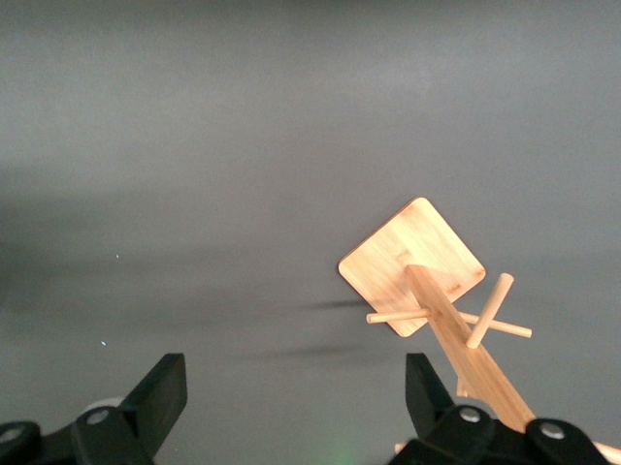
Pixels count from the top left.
**Question:** If I'm looking through this camera, how far away is pixel [425, 441]? No need to be exact.
**Answer:** Around 90 millimeters.

**Question:** Please compare the wooden rack at pixel [418, 263] and pixel [449, 446] and say which is nearer to the camera.
**Answer:** Pixel [449, 446].

**Question:** the depth at pixel [449, 263]? No need to be exact.
**Answer:** Around 542 millimeters.

**Question:** Can you tell how far pixel [592, 29] is from the camera? No need to be exact.
**Answer:** Around 476 millimeters.

**Question:** So how far away from us is pixel [493, 226] in this picture? No need to be exact.
**Answer:** Around 540 millimeters.

**Question:** In three-dimensional space, how far apart are pixel [449, 263] and the wooden rack at pixel [418, 263]? No need to be exact.
**Answer:** Around 45 millimeters.

